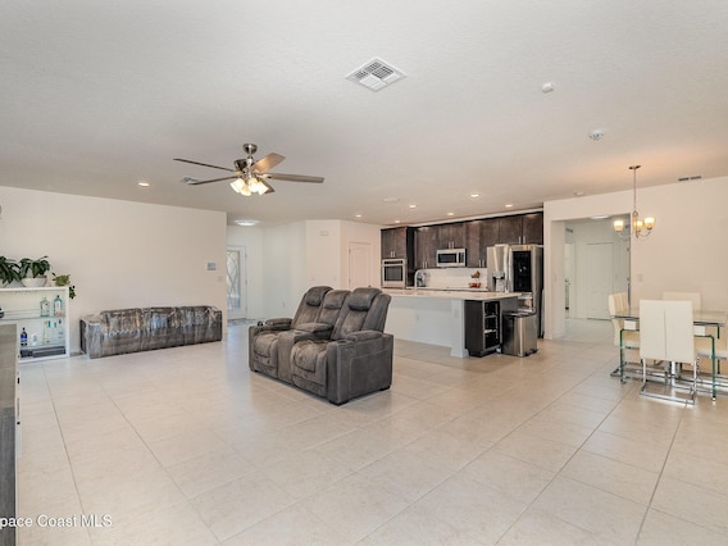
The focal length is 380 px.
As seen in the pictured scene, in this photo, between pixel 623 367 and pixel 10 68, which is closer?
pixel 10 68

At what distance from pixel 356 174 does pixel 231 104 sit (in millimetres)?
2271

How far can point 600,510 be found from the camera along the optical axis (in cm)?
208

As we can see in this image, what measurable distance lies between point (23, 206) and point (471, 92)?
643 centimetres

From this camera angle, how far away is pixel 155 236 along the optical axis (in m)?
6.68

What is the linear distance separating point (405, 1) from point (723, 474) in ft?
10.9

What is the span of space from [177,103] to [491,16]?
7.24 ft

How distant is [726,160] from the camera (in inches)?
178

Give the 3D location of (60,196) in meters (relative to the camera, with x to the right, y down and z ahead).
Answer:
(-4.76, -1.19, 5.69)

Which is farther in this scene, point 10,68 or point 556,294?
point 556,294

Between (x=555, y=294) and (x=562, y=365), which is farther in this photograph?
(x=555, y=294)

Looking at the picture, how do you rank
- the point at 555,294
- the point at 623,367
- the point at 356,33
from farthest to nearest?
the point at 555,294 > the point at 623,367 > the point at 356,33

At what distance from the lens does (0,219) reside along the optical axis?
17.1ft

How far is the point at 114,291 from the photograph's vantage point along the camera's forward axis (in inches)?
245

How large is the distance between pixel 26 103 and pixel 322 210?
5.20 m

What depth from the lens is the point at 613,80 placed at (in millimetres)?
2585

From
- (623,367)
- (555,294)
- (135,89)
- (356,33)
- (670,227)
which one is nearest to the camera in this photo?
(356,33)

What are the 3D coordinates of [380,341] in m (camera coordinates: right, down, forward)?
(0.16, 0.72, 3.97)

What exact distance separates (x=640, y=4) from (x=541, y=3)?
479mm

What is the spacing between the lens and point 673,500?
7.15ft

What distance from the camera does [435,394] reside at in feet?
13.0

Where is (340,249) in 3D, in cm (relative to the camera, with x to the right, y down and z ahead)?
(-58, -56, 888)

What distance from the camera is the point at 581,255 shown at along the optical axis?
1001 centimetres
